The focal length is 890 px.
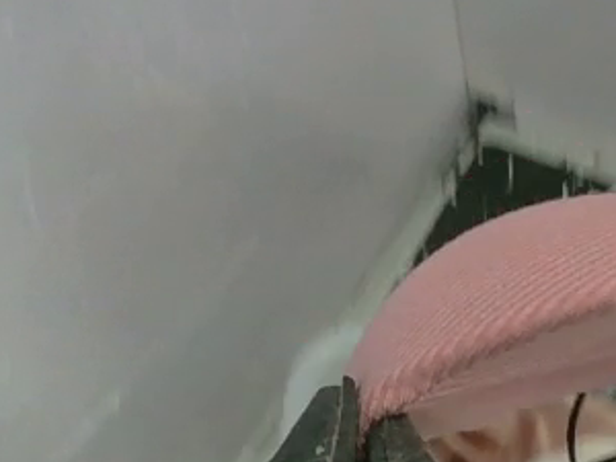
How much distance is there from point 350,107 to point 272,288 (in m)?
0.114

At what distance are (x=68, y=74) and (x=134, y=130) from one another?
0.153 ft

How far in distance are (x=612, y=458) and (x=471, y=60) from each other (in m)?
0.313

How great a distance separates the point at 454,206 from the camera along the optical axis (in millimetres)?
622

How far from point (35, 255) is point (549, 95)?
1.255ft

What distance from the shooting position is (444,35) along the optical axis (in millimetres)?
587

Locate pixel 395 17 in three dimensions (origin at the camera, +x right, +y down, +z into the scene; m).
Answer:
(0.052, -0.124, 0.526)

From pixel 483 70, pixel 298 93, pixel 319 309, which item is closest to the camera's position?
pixel 298 93

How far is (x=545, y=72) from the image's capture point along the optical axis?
59.0 cm

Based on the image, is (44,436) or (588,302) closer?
(588,302)

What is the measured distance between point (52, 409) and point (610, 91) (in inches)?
15.38

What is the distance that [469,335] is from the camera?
132 mm

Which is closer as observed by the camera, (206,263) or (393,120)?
(206,263)

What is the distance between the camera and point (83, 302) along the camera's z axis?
1.289 feet

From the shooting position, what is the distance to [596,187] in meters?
0.596

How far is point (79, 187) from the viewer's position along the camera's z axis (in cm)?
36.4

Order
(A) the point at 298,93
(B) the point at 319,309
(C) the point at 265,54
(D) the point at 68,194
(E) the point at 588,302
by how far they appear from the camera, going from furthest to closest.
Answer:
(B) the point at 319,309 → (A) the point at 298,93 → (C) the point at 265,54 → (D) the point at 68,194 → (E) the point at 588,302

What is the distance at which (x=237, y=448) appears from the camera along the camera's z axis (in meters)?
0.562

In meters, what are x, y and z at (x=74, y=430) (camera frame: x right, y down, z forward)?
(-0.109, 0.094, 0.420)

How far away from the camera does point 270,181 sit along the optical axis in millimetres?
480

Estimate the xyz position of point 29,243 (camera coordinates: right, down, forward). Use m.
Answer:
(-0.107, 0.005, 0.354)

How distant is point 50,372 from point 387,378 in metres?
0.289
